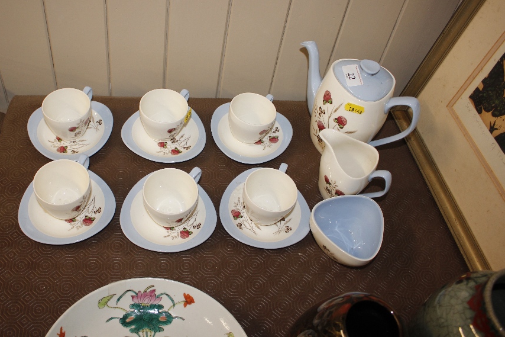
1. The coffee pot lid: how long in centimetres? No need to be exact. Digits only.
10
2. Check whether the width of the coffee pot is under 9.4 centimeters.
No.
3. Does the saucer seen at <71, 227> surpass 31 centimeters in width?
No.
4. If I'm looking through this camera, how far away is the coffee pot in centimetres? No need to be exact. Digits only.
88
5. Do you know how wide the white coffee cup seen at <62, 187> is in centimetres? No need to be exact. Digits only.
9
